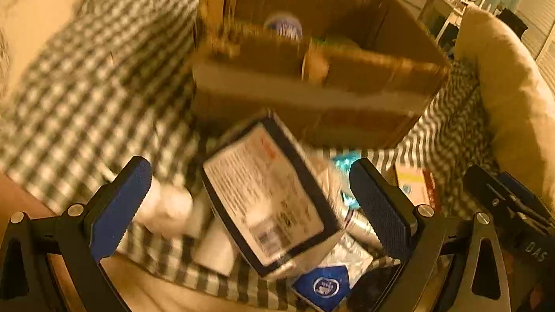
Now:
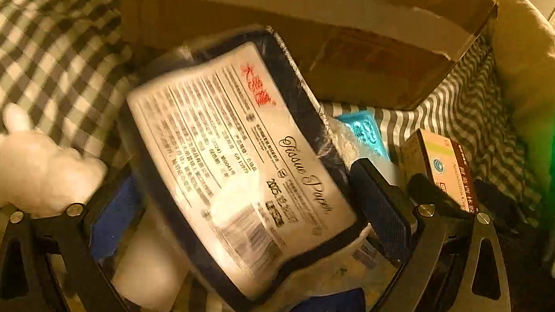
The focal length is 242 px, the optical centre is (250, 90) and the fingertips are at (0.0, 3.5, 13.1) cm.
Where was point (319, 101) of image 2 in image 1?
[319, 148]
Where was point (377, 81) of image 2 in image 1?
[361, 131]
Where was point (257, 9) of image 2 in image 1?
[277, 101]
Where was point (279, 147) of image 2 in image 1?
[285, 182]
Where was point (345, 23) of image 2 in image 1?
[332, 105]
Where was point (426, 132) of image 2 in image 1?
[401, 165]
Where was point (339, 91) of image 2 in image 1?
[334, 140]
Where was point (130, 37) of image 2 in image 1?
[200, 113]
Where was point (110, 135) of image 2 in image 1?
[187, 173]
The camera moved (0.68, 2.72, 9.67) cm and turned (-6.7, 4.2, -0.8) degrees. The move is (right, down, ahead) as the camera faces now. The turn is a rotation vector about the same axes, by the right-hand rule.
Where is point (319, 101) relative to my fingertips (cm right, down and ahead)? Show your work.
Same point in image 1: (319, 148)
Lens distortion: too large to triangulate
Depth ≈ 19.4 cm
Right of the camera ≈ 5.7 cm
Down from the camera ≈ 0.9 cm
Offset = (right, down, depth) − fingertips = (5.7, 0.9, 19.4) − (0.0, 3.5, 13.1) = (5.7, -2.6, 6.3) cm
Would the fingertips close on that exact spot? no
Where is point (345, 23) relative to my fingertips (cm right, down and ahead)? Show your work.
Same point in image 1: (332, 105)
Lens distortion: too large to triangulate
Depth ≈ 12.3 cm
Right of the camera ≈ 5.3 cm
Down from the camera ≈ -3.7 cm
Offset = (right, down, depth) − fingertips = (5.3, -3.7, 12.3) − (0.0, 3.5, 13.1) = (5.3, -7.2, -0.8) cm
Would the fingertips close on that exact spot? no
